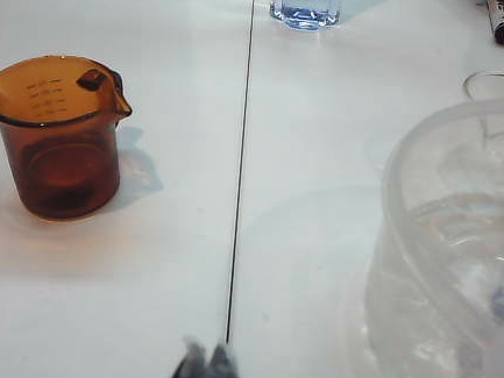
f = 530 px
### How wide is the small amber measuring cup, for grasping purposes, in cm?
Roughly 5.7 cm

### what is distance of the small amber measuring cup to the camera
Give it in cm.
Roughly 27.1 cm

